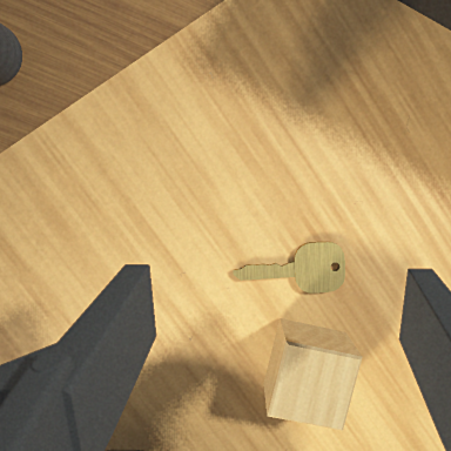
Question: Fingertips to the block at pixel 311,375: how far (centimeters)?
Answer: about 5.3 cm

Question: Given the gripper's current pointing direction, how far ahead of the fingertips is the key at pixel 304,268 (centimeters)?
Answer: about 5.9 cm

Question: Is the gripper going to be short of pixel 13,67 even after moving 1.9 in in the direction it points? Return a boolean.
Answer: true

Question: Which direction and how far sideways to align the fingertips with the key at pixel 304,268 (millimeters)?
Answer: 11 mm right

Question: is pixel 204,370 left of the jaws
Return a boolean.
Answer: true

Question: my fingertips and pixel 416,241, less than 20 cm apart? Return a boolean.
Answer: true

